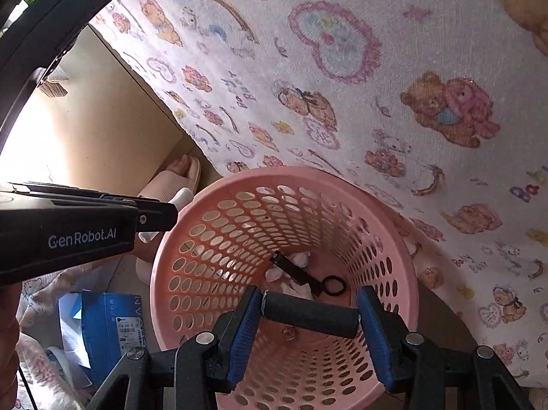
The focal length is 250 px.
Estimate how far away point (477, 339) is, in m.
0.177
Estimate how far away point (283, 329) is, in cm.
37.8
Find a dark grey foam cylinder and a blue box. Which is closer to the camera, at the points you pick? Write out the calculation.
Dark grey foam cylinder: pixel (310, 315), depth: about 11.3 cm
Blue box: pixel (114, 327), depth: about 32.6 cm
Comparison: 11.3 < 32.6
Answer: dark grey foam cylinder
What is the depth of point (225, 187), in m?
0.221
